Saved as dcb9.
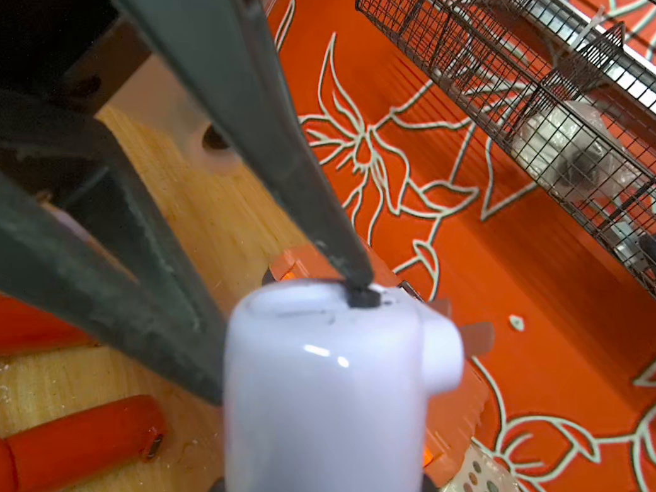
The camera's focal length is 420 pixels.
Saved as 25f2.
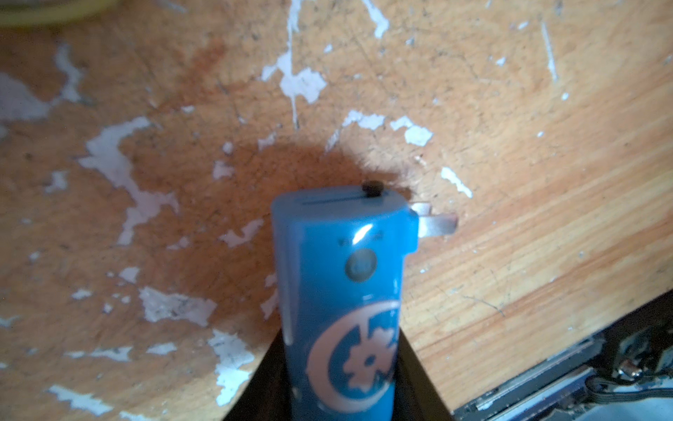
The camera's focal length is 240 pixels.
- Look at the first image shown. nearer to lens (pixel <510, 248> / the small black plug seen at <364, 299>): The small black plug seen at <364, 299>.
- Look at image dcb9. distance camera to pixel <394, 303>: 8.2 cm.
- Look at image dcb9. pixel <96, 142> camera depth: 9.6 cm.
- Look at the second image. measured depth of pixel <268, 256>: 8.2 cm.
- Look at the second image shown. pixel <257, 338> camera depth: 9.2 cm.
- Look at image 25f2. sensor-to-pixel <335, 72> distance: 6.7 cm.
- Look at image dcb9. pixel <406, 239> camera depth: 62.8 cm.
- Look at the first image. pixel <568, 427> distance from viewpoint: 51.1 cm.
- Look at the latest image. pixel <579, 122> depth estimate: 9.7 cm.
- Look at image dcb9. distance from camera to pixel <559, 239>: 52.1 cm.
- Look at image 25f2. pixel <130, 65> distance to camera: 5.5 cm.
